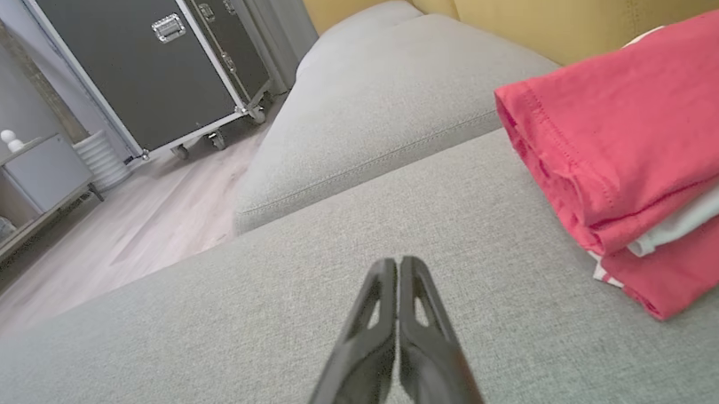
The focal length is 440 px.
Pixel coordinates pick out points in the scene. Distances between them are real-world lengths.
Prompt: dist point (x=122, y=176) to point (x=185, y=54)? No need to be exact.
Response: roughly 1.2 m

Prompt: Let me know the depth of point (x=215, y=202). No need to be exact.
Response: Point (x=215, y=202) sits about 1.9 m away.

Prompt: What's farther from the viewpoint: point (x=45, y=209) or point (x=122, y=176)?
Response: Point (x=122, y=176) is further away.

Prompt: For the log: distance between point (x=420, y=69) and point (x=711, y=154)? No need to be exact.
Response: Straight line: 0.6 m.

